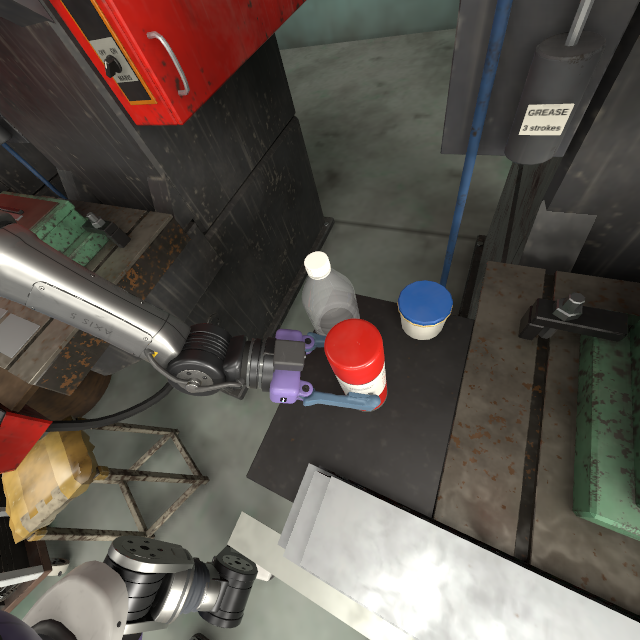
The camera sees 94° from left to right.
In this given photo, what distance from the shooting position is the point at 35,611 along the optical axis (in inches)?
22.51

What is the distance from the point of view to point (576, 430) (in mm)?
381

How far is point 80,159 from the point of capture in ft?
3.15

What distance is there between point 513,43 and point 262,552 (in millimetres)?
789

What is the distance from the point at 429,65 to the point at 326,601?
145.72 inches

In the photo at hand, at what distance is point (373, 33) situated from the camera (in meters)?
3.25

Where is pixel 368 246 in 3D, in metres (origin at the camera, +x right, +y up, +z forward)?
(0.290, 0.440, 1.769)

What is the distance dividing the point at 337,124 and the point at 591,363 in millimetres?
2778

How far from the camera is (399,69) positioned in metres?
2.80

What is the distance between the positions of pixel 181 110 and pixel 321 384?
706 millimetres

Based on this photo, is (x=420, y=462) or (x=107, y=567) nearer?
(x=420, y=462)

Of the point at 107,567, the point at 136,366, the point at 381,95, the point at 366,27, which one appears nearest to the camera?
the point at 107,567

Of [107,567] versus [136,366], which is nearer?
[107,567]

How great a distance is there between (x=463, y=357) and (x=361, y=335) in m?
0.23

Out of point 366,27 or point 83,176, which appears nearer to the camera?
point 83,176

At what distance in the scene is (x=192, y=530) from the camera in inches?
47.52

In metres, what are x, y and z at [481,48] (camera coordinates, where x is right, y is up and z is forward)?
(0.205, 0.345, 0.376)

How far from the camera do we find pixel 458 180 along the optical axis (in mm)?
1883

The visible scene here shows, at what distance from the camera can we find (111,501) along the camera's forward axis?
4.392ft

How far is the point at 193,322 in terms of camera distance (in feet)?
3.57

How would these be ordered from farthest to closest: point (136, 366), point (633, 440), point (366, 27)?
point (366, 27), point (136, 366), point (633, 440)

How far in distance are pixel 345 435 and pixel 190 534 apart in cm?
117.4

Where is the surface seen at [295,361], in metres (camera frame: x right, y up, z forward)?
(-0.028, -0.048, 0.340)
